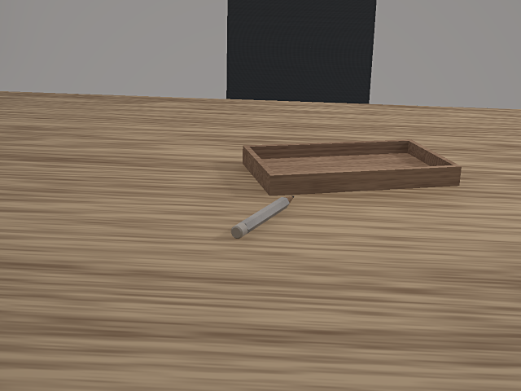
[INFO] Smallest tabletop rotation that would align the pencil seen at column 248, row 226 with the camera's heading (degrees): 27
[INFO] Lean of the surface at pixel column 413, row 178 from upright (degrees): 0
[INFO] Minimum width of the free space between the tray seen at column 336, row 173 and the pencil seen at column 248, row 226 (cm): 2
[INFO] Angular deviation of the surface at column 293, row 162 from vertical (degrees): 90
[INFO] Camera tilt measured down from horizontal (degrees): 18
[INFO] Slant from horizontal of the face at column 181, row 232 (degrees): 0
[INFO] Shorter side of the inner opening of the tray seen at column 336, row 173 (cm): 9
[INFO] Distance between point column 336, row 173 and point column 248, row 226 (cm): 13
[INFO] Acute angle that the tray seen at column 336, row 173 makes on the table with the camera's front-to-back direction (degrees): 75
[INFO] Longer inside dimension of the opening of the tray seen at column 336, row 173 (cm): 17
